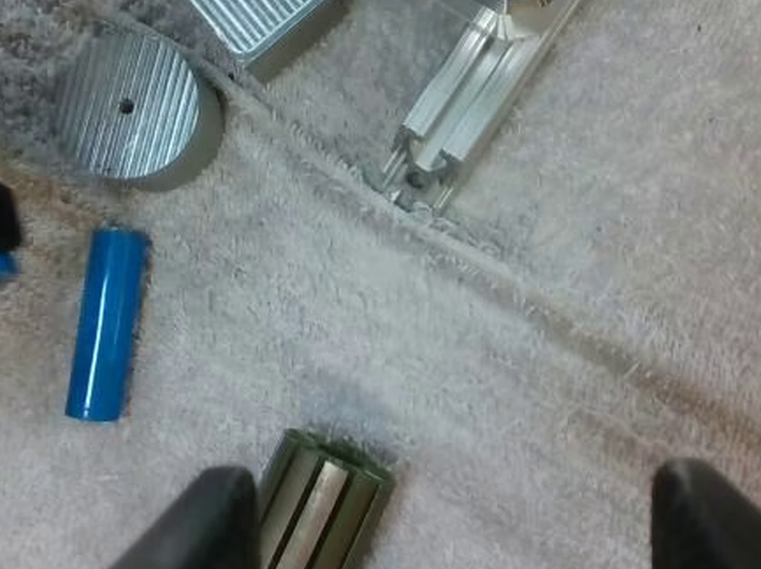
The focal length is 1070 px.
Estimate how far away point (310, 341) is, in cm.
36.3
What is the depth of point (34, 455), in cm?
37.1
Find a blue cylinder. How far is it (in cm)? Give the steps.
Position in the image: (109, 304)
Edge pixels: (94, 419), (121, 230)
Size in the image = √((121 - 94)² + (419 - 230)²) = 191 px
Physical size ≈ 6.3 cm
Distance = focal length × physical size / size in the image = 1070 × 6.3 / 191 = 35.3 cm
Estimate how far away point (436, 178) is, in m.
0.355
